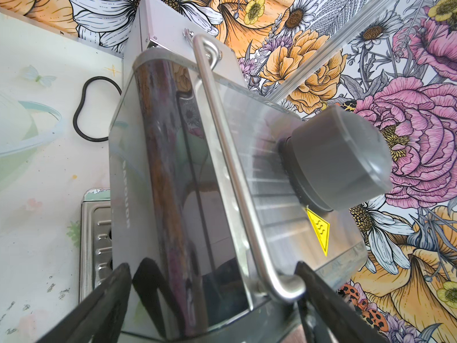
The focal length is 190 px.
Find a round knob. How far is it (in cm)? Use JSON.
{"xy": [335, 151], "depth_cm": 13.0}
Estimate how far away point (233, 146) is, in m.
0.103
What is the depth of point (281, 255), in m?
0.105
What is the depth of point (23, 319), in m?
0.210
